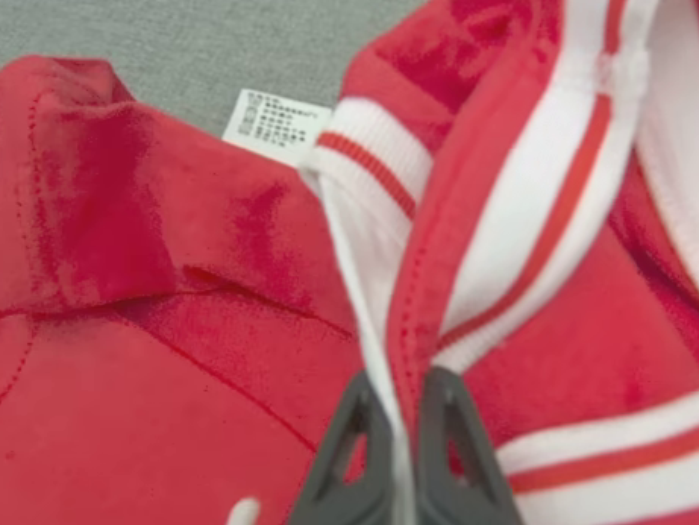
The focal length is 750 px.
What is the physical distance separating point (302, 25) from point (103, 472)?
15.9 cm

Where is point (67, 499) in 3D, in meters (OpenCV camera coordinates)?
(-0.067, 0.057, 0.177)

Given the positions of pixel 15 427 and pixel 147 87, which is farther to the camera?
pixel 147 87

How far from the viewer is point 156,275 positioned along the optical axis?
7.45 inches

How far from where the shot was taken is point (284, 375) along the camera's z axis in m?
0.184

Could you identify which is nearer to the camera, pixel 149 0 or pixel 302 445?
pixel 302 445

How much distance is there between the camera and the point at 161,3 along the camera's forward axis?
27.9cm

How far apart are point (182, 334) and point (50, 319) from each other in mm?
36

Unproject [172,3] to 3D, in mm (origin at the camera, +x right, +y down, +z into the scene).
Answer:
(-62, -90, 278)

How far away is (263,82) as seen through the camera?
24.8 centimetres

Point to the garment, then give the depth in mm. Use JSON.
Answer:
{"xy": [96, 416], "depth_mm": 187}

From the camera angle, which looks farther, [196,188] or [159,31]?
[159,31]

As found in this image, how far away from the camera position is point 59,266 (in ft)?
0.577

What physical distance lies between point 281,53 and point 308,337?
109 millimetres

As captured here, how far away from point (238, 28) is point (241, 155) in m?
0.097

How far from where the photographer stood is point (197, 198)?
18.3 cm

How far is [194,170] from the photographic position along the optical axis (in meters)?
0.183

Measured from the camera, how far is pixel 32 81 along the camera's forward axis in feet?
0.556
